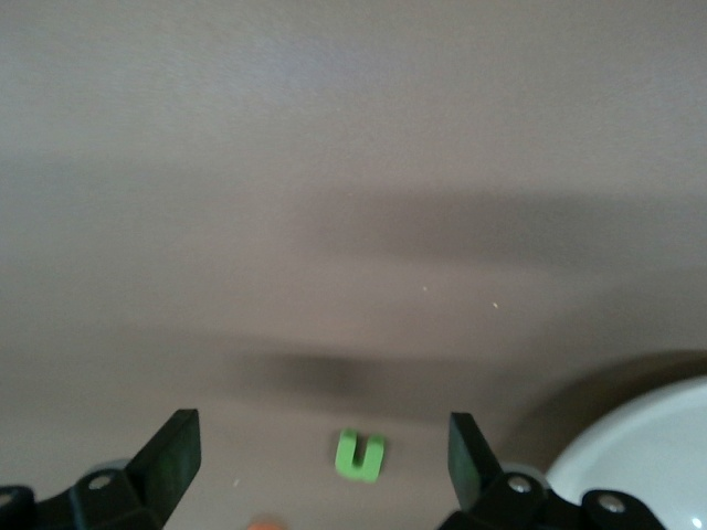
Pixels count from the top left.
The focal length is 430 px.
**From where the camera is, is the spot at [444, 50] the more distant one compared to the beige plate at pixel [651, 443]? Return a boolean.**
False

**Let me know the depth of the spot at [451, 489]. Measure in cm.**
Around 22.6 centimetres.

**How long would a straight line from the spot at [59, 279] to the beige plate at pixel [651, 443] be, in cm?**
Around 30.0 centimetres.

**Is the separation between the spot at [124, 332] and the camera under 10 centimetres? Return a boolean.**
False

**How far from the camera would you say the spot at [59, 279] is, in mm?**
Around 212 millimetres.

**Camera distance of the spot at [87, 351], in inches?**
Around 8.7 inches.

